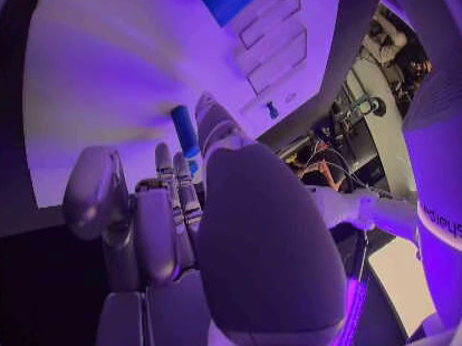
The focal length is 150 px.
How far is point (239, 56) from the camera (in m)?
0.119
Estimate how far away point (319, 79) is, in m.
0.234
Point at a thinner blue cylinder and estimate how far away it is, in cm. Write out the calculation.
Pixel: (186, 134)
Endpoints: (177, 106), (193, 157)
Size in the image = √((193 - 177)² + (157 - 106)²) = 53 px
Physical size ≈ 4.2 cm
Distance = focal length · physical size / size in the image = 150 · 4.2 / 53 = 11.9 cm
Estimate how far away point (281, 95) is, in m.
0.214
